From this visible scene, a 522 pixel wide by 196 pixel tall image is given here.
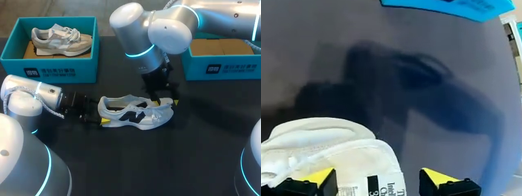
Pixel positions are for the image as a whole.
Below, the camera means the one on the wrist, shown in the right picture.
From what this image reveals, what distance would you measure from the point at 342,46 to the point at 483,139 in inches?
14.88

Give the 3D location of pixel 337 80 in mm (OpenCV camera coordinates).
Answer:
(-66, -22, 187)

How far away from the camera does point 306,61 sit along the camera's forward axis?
169 millimetres

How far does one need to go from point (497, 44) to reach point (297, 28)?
1.946ft

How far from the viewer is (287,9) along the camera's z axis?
15.7 cm

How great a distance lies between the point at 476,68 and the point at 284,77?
1.282ft

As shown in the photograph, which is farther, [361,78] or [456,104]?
[456,104]

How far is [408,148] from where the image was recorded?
8.99 inches

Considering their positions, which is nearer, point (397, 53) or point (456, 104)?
point (397, 53)

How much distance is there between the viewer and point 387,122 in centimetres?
21.5

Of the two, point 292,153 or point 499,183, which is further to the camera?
point 499,183

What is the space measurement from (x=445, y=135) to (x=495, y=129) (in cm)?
24.0

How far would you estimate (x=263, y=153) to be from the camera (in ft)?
0.273

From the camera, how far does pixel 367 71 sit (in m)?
0.208

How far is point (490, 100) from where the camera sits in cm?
37.4

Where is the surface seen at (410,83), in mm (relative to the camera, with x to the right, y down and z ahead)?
(30, -22, 240)

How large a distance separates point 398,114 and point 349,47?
116 mm

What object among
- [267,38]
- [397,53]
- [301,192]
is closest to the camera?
[301,192]

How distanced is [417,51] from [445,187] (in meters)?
0.217

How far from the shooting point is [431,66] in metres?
0.266

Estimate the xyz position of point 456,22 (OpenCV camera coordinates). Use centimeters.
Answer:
(16.1, -18.5, 32.8)

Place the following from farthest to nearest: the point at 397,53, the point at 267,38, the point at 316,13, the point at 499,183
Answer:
the point at 499,183, the point at 397,53, the point at 316,13, the point at 267,38

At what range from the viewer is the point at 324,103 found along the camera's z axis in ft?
0.580
